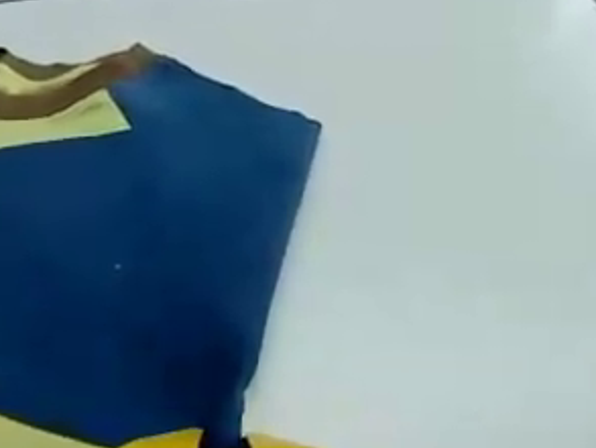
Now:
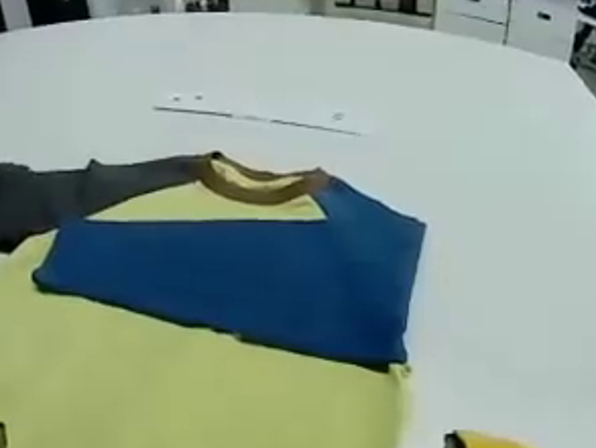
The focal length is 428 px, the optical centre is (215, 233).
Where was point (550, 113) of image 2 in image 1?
out of view
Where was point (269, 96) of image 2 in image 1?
out of view
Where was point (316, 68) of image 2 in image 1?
out of view
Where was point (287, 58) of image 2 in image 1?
out of view
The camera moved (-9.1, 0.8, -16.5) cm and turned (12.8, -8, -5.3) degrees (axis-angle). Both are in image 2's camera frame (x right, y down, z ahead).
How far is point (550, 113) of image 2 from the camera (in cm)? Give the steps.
Match in image 1: out of view, so can't triangulate
Estimated depth ~ 51.7 cm
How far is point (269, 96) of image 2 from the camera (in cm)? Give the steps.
Match in image 1: out of view, so can't triangulate
Estimated depth ~ 59.0 cm
